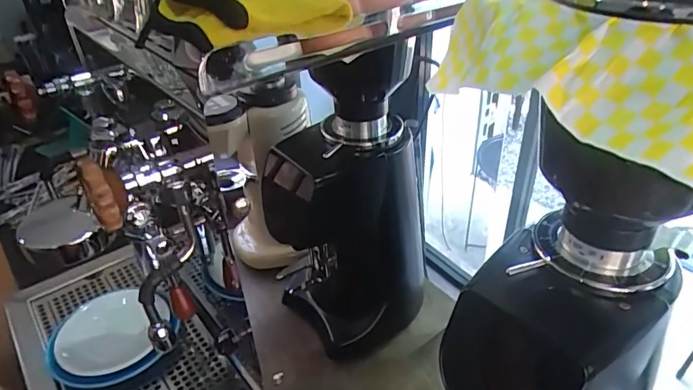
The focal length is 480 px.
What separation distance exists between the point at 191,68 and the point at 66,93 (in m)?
0.289

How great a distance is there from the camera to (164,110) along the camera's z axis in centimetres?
55.2

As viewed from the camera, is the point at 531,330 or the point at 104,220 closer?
the point at 104,220

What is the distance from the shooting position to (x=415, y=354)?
75.5cm

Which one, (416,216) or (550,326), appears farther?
(416,216)

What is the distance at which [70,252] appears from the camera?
1.671 feet

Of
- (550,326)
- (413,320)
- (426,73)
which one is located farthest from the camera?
(413,320)

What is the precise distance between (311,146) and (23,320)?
501mm

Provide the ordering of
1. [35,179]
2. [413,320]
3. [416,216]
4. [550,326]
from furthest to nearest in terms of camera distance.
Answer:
[35,179]
[413,320]
[416,216]
[550,326]

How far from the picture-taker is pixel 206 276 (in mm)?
693

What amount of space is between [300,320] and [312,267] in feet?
0.413

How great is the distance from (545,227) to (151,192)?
1.415 ft

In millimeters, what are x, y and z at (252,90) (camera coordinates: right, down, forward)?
(-153, -170, 783)

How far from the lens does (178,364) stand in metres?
0.611

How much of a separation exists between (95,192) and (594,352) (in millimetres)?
412

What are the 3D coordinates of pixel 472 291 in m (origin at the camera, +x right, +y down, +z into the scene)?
(0.117, 0.089, 0.444)

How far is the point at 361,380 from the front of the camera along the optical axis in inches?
29.46

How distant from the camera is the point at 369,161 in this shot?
64.0 centimetres

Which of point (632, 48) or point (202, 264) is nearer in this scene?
point (632, 48)

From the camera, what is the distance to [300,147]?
2.206 ft

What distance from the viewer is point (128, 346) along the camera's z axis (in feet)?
2.112

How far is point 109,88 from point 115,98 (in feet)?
0.065

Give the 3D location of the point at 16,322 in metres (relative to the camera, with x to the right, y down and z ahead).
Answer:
(-0.490, 0.188, 0.713)
